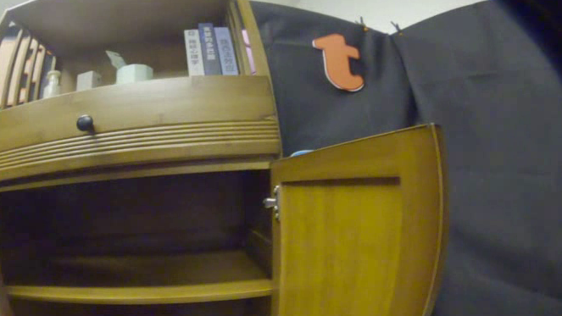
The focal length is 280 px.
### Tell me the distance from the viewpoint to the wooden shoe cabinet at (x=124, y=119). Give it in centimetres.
35.0 cm

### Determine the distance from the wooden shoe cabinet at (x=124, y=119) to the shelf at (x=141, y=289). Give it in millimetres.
327 mm

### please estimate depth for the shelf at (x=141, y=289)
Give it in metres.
0.367 m

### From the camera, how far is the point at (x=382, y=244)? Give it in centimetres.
17.9 cm

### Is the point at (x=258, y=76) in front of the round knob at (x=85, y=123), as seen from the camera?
No

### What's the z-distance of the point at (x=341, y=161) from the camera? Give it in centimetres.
23.4 cm

